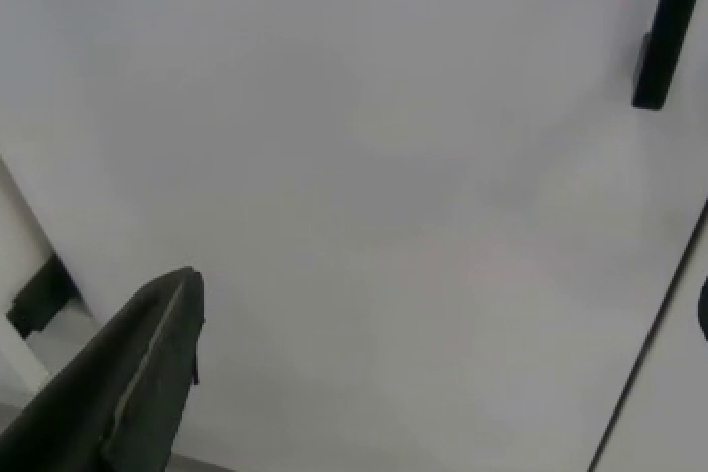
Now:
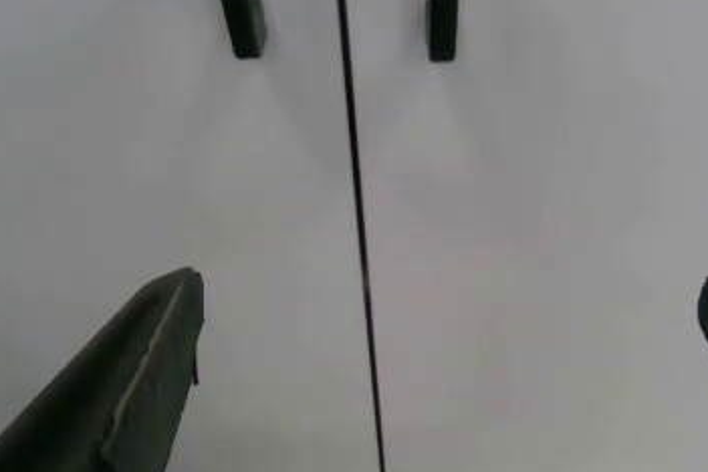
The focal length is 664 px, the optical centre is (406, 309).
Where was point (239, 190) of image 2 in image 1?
[543, 254]
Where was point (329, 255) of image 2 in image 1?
[609, 338]
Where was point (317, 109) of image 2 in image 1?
[673, 201]
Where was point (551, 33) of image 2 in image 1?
out of view
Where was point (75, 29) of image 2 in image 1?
[455, 70]
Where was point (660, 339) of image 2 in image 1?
out of view
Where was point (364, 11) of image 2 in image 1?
out of view
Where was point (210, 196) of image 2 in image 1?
[511, 253]
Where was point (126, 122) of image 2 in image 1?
[461, 165]
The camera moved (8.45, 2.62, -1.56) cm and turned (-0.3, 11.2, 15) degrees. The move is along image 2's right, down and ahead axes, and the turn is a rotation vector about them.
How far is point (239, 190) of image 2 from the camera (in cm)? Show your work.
Same point in image 1: (543, 254)
Lens distortion: small
Corrected for the turn = (543, 254) rotated by (0.3, -11.2, -15) degrees = (394, 235)
Disparity in x = 394 - 239 = 155 px
Pixels from centre = 394 - 406 = -12 px
Depth = (focal length * move right - pixels from centre * move ahead) / disparity = (664 * 8.45 - (-12) * (-1.56)) / 155 = (5610.8 - 18.72) / 155 = 5592.08 / 155 = 36.1 cm
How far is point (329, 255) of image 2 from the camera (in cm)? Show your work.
Same point in image 1: (609, 338)
Lens distortion: small
Corrected for the turn = (609, 338) rotated by (0.3, -11.2, -15) degrees = (475, 299)
Disparity in x = 475 - 329 = 146 px
Pixels from centre = 475 - 406 = 69 px
Depth = (focal length * move right - pixels from centre * move ahead) / disparity = (664 * 8.45 - 69 * (-1.56)) / 146 = (5610.8 - (-107.64)) / 146 = 5718.44 / 146 = 39.2 cm
